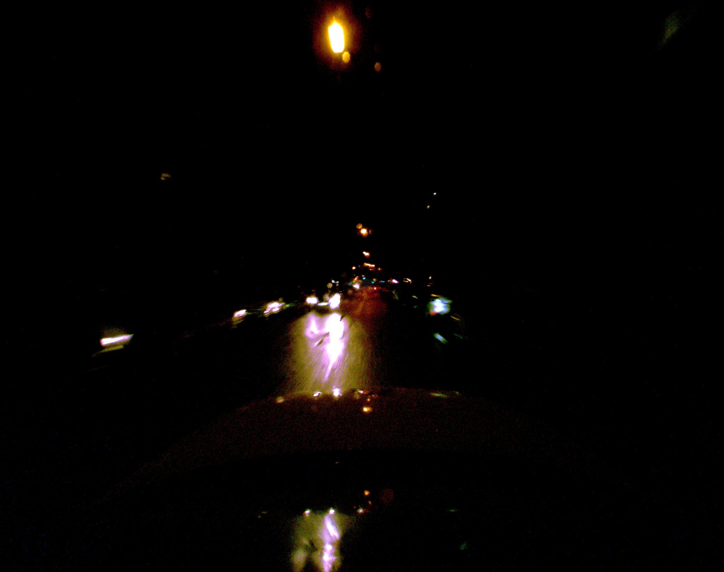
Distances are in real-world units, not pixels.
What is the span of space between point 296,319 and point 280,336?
14.1ft

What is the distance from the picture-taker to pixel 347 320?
1205 centimetres

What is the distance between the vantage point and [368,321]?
11.5 meters

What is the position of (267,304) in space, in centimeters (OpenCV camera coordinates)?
(-497, 100, 1345)

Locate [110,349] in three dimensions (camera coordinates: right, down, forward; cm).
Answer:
(-485, 122, 511)

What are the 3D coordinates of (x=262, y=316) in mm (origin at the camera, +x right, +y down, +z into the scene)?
(-5023, 1550, 13054)

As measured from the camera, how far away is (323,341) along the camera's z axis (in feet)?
24.6

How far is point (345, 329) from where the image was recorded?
956 cm

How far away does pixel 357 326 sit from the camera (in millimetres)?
10417

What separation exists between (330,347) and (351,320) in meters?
5.19

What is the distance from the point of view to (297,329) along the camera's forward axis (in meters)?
9.45

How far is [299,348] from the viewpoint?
6683 millimetres

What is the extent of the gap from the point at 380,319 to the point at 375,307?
7.05m

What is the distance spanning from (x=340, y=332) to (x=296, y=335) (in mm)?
1498

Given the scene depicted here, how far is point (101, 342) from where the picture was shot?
198 inches

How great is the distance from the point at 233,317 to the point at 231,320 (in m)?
0.27

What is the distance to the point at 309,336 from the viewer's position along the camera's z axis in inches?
314
